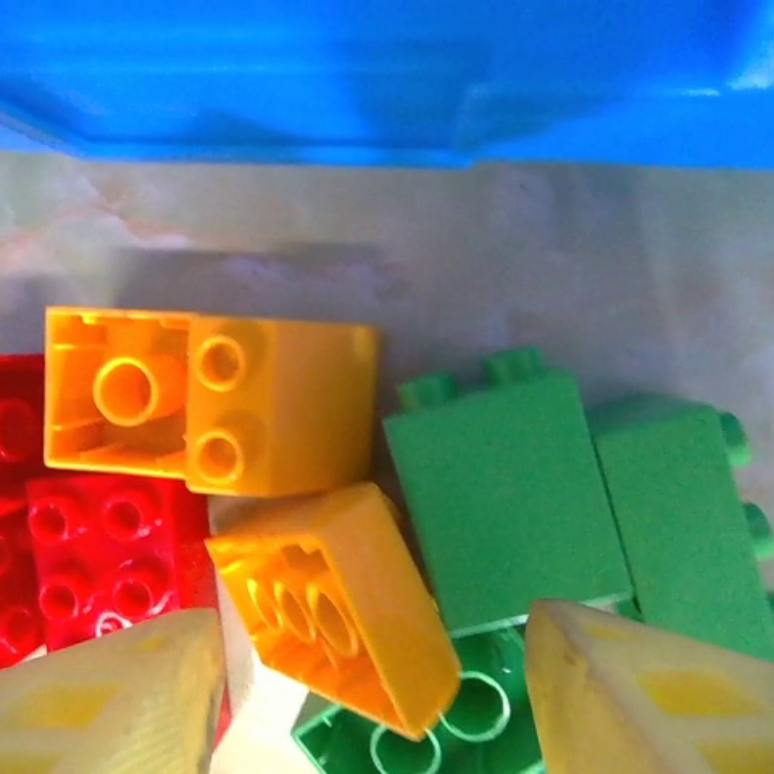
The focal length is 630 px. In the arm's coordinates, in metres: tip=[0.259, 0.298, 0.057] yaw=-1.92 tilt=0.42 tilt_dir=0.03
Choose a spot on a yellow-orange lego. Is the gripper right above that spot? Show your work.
Yellow-orange lego: pixel (337, 640)
Spot straight below the gripper: (374, 633)
Gap right in the picture ≈ -0.007 m
Gap up in the picture ≈ -0.002 m
Picture right, in the arm's axes = (cos(yaw), sin(yaw)) = (cos(-1.92), sin(-1.92)) = (-0.342, -0.940)
Picture up, in the arm's axes = (-sin(yaw), cos(yaw)) = (0.940, -0.342)
Move = gap right × picture right + gap up × picture up = -0.007 × (-0.342, -0.940) + (-0.002) × (0.940, -0.342) = (0.001, 0.007) m
New position = tip + move = (0.259, 0.298) + (0.001, 0.007) = (0.260, 0.305) m
Distance to move = √(0.001² + 0.007²) = 0.007 m
Lined up (within 0.02 m)? 0.007 < 0.02, so yes
